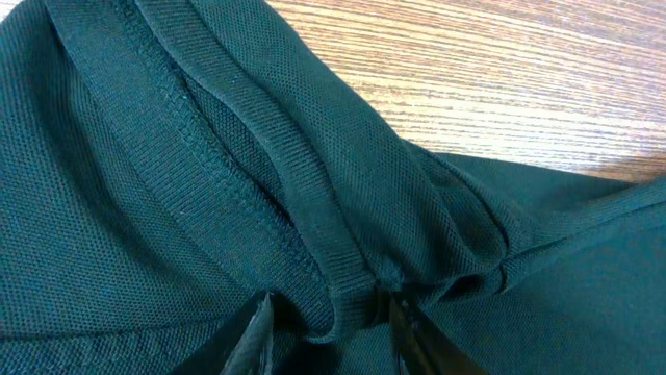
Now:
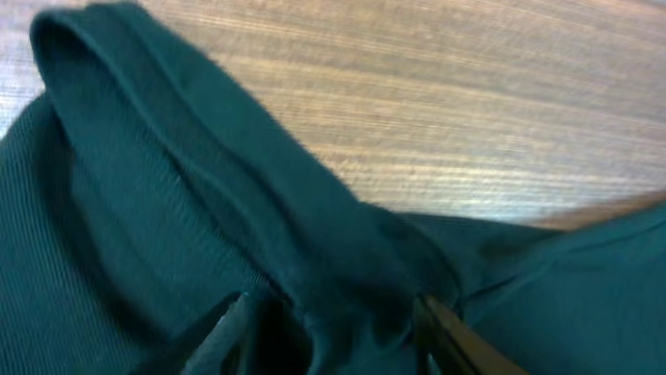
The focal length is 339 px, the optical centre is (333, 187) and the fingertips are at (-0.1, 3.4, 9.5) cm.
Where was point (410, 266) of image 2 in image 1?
[453, 218]
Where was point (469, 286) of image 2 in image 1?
[517, 246]
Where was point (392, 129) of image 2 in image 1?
[429, 58]
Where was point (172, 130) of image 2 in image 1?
[181, 43]
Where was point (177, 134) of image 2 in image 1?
[187, 48]
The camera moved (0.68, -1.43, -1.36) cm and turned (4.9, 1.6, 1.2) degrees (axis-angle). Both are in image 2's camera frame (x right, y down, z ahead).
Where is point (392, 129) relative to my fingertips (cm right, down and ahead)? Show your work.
In image 1: (429, 58)
Lens distortion: small
Without the rotation = (429, 58) rotated by (-4.9, -1.6, -1.2) degrees = (414, 89)
Shift in y = 89 - 129 = -40 px
Pixels from centre = 89 - 187 = -98 px
Depth = (focal length × move down - pixels from centre × move ahead) / shift = (339 × (-1.43) - (-98) × (-1.36)) / (-40) = (-484.77 - 133.28) / (-40) = -618.05 / (-40) = 15.5 cm
Right of the camera = (x - centre x) × depth / focal length = (392 - 333) × 15.5 / 339 = 2.7 cm
Down from the camera = (y - centre y) × depth / focal length = (129 - 187) × 15.5 / 339 = -2.7 cm
From the fingertips = (right, down, depth) - fingertips = (2.7, -2.7, 15.5) - (-0.1, 3.4, 9.5) = (2.8, -6.1, 6.0) cm
Would the fingertips close on that exact spot? no
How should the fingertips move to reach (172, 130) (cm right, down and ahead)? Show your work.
In image 1: (181, 43)
Lens distortion: small
Without the rotation = (181, 43) rotated by (-4.9, -1.6, -1.2) degrees = (172, 78)
Shift in y = 78 - 130 = -52 px
Pixels from centre = 78 - 187 = -109 px
Depth = (focal length × move down - pixels from centre × move ahead) / shift = (339 × (-1.43) - (-109) × (-1.36)) / (-52) = (-484.77 - 148.24) / (-52) = -633.01 / (-52) = 12.2 cm
Right of the camera = (x - centre x) × depth / focal length = (172 - 333) × 12.2 / 339 = -5.8 cm
Down from the camera = (y - centre y) × depth / focal length = (130 - 187) × 12.2 / 339 = -2.1 cm
From the fingertips = (right, down, depth) - fingertips = (-5.8, -2.1, 12.2) - (-0.1, 3.4, 9.5) = (-5.7, -5.5, 2.7) cm
Would the fingertips close on that exact spot? no
